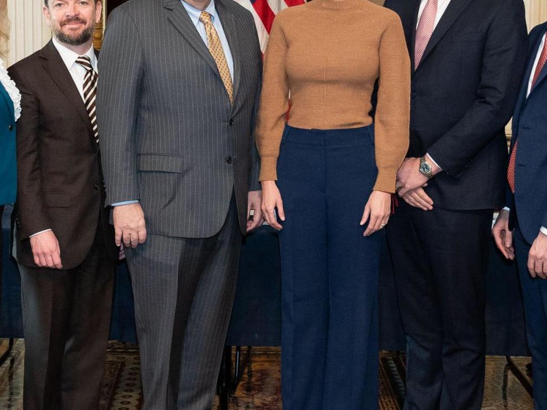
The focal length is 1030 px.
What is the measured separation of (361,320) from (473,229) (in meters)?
0.46

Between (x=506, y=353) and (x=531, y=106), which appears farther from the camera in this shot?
(x=506, y=353)

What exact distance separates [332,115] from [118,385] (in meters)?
1.77

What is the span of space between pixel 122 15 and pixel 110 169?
0.46 metres

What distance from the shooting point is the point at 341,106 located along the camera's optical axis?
3.11 m

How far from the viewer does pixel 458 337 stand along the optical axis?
3359mm

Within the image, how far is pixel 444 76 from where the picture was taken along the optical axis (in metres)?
3.24

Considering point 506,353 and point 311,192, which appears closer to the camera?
point 311,192

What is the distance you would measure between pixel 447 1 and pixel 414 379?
1.26 meters

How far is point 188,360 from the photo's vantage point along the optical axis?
3327mm

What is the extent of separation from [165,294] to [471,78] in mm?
1159

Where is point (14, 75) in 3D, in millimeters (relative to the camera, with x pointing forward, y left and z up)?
(3117, 793, 397)

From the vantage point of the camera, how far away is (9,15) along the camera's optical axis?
593 cm

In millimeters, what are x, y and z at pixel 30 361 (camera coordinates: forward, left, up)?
(3233, 767, -495)

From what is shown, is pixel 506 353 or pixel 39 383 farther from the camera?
pixel 506 353

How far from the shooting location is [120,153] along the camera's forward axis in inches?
120

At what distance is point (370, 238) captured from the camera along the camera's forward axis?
3213 mm

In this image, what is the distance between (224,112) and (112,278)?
0.70 m

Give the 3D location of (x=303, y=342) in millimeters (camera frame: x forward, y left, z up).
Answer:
(3249, -91, -431)

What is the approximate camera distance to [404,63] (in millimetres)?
3114

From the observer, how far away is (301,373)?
3.26 m
